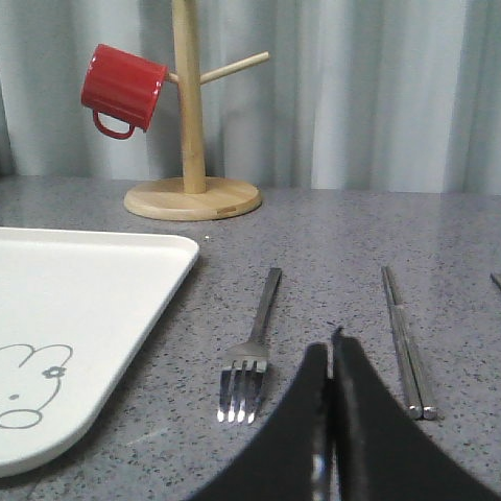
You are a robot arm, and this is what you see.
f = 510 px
1. Relative to the white plate seen at (80, 296), is steering to the left a move away from or toward it?
toward
2. If the photo were rotated a quarter turn counterclockwise, would the white plate seen at (80, 296) end up nearer the bottom or top?
bottom
